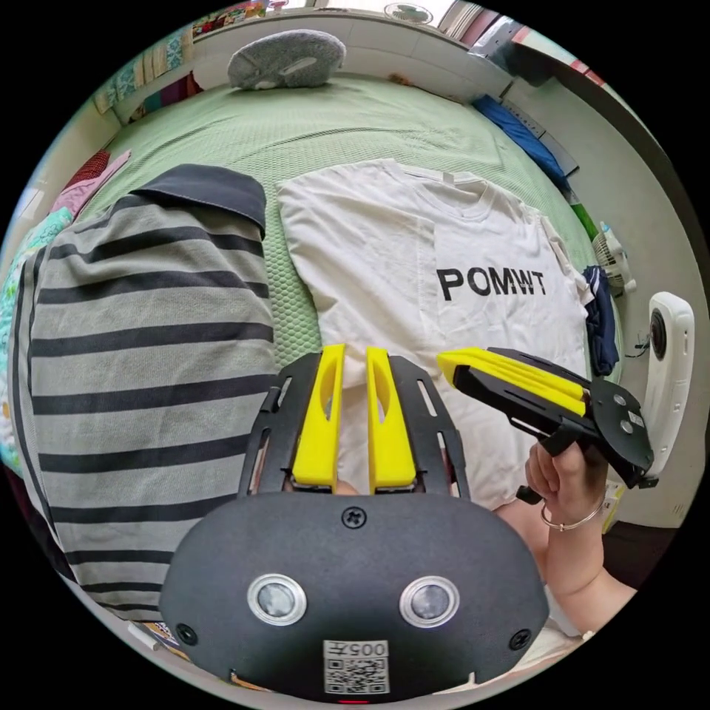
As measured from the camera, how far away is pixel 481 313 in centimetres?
30.0

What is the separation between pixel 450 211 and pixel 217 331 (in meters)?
0.424

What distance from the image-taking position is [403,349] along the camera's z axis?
0.884 feet

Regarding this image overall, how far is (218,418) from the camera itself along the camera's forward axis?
0.131 m

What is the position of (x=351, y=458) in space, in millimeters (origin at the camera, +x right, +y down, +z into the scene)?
(-7, 125, 247)

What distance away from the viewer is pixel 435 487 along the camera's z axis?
5.9 cm

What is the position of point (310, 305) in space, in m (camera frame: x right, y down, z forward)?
(-0.058, -0.068, 0.254)

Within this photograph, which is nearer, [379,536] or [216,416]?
[379,536]

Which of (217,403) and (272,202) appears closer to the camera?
(217,403)

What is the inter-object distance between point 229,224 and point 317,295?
12.7cm

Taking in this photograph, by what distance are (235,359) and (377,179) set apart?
0.376 meters

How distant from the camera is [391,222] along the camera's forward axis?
28.2 cm

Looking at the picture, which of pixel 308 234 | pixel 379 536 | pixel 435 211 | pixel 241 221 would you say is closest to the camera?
pixel 379 536

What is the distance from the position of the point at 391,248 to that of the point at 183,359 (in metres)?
0.290

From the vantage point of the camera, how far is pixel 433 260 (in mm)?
296

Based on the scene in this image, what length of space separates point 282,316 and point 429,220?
0.292 meters

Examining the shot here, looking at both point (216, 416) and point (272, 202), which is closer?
point (216, 416)

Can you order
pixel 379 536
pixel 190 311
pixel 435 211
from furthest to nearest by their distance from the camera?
pixel 435 211, pixel 190 311, pixel 379 536

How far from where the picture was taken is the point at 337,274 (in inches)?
10.01

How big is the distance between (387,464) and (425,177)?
47.6cm

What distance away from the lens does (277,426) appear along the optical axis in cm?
7.6

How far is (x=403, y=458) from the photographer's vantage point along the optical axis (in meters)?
0.068

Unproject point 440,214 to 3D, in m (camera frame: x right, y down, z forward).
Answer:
(0.151, -0.263, 0.308)
